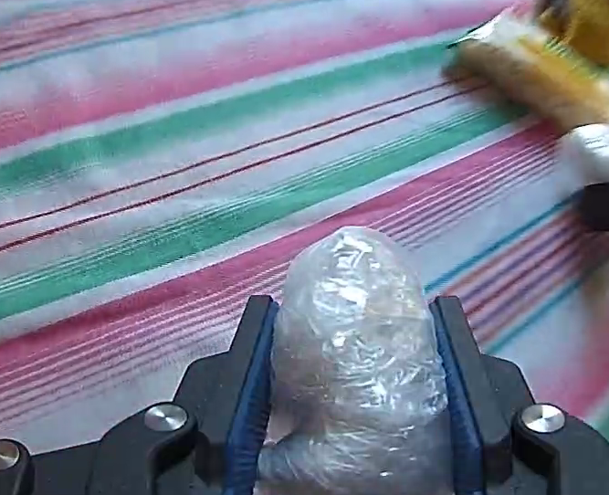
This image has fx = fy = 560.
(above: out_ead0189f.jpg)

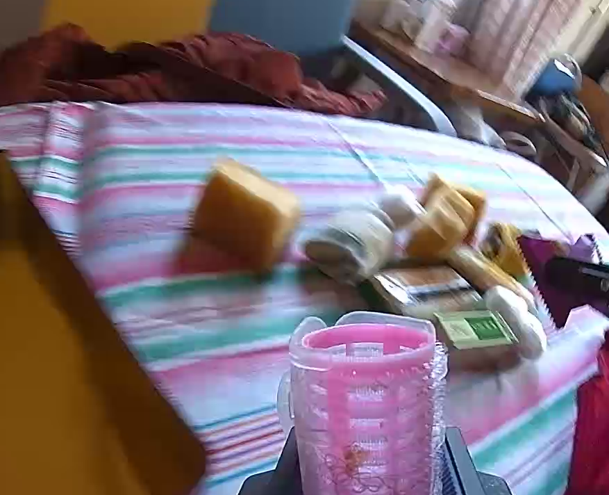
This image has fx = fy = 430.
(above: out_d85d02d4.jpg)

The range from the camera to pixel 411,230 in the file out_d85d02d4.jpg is 35.9 cm.
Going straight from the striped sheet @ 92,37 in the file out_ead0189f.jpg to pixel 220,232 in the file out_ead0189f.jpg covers 10.5 cm.
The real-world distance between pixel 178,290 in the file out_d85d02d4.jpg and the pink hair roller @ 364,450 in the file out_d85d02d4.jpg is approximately 21.7 cm.
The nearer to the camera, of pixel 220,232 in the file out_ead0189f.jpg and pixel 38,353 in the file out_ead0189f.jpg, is pixel 38,353 in the file out_ead0189f.jpg.
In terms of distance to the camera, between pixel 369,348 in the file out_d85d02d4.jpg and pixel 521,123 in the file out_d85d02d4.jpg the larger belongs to pixel 521,123 in the file out_d85d02d4.jpg.
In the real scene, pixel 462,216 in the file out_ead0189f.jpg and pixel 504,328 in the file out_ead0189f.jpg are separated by 4.7 cm, point to point.
